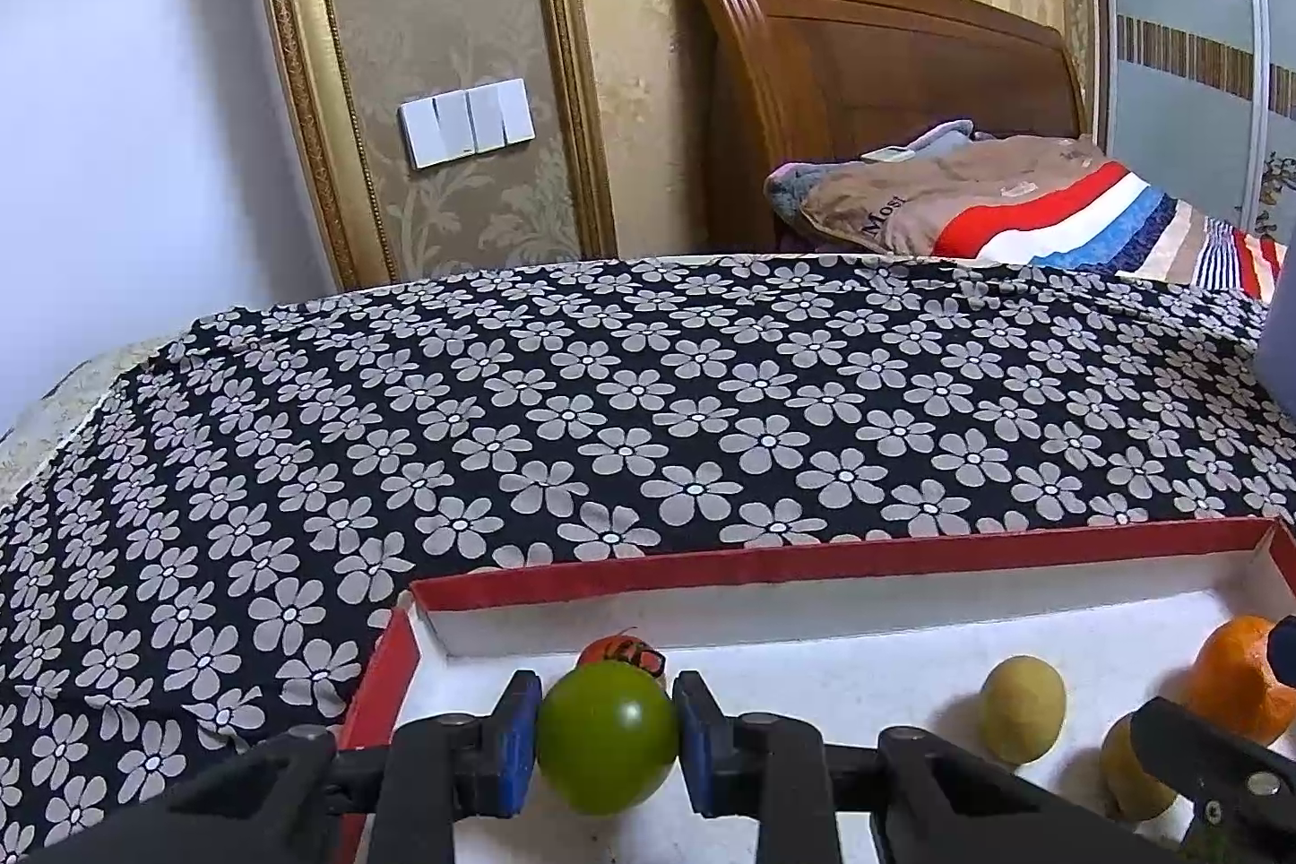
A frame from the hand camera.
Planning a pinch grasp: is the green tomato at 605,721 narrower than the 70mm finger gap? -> Yep
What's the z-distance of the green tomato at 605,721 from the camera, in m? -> 0.131
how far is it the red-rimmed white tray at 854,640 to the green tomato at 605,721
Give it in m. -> 0.098
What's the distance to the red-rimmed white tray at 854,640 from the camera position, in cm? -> 19.3
